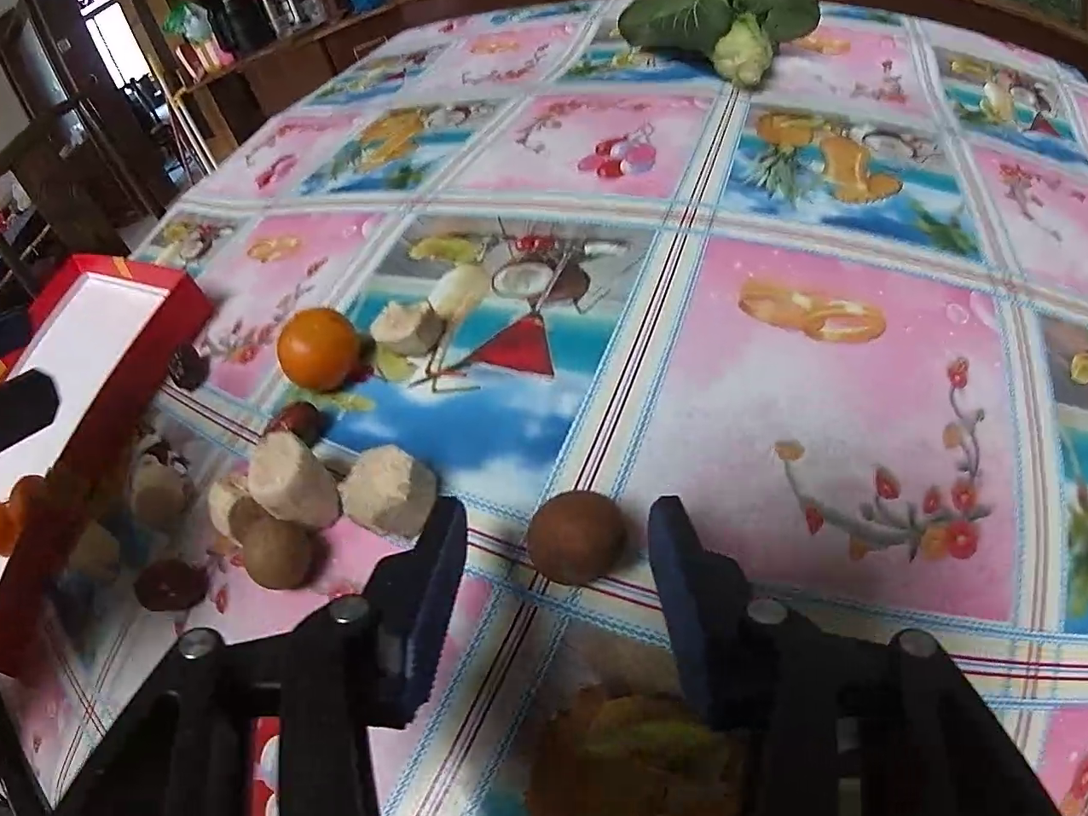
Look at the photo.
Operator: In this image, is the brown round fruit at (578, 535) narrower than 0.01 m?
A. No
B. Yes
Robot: A. No
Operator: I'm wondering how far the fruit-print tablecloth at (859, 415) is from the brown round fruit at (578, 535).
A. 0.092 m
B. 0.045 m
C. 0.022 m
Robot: A. 0.092 m
